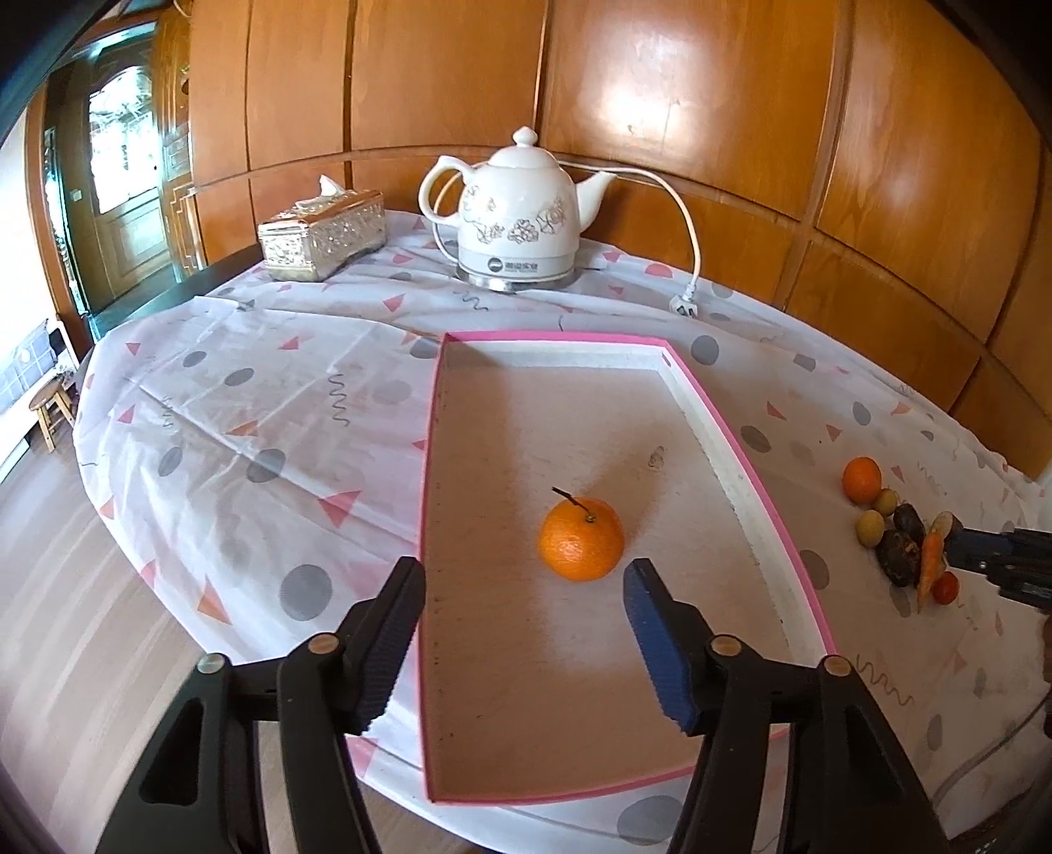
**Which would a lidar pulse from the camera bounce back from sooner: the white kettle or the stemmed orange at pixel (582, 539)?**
the stemmed orange

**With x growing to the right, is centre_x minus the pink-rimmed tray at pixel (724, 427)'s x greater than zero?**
no

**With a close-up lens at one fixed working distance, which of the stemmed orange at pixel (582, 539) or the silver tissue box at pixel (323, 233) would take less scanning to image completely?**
the stemmed orange

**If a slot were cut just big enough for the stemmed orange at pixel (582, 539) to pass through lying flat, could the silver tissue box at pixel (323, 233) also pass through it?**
no

